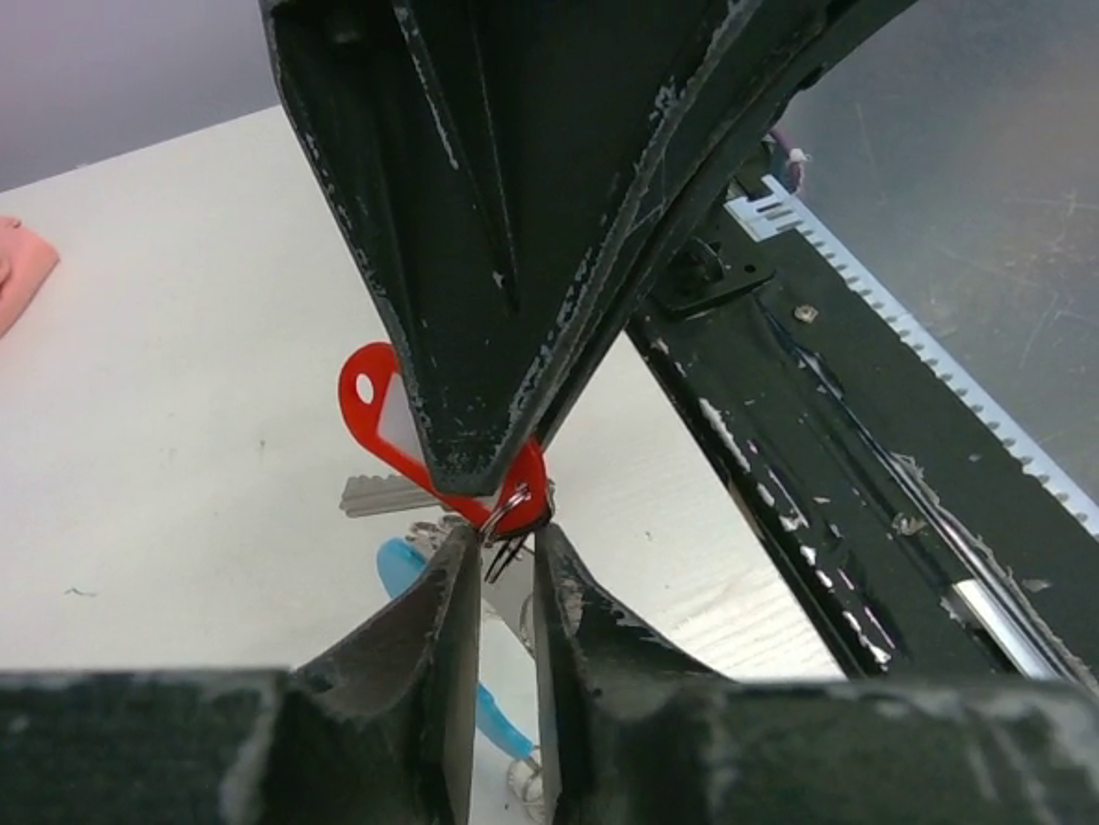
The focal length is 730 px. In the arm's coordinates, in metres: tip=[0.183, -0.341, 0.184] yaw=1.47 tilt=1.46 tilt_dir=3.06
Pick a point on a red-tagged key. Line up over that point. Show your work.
Red-tagged key: pixel (388, 420)
Spot straight below the gripper: (504, 538)
Gap right in the picture ≈ -0.017 m
Gap up in the picture ≈ 0.012 m
Picture right, in the arm's axes = (cos(yaw), sin(yaw)) = (cos(1.47), sin(1.47)) = (0.101, 0.995)
Picture up, in the arm's axes = (-sin(yaw), cos(yaw)) = (-0.995, 0.101)
Move = gap right * picture right + gap up * picture up = -0.017 * (0.101, 0.995) + 0.012 * (-0.995, 0.101) = (-0.014, -0.016) m
Goal = tip + move = (0.183, -0.341) + (-0.014, -0.016) = (0.169, -0.357) m
Length of the move = sqrt((-0.014)^2 + (-0.016)^2) = 0.021 m
Already lined up (within 0.02 m)? 0.021 >= 0.02, so no
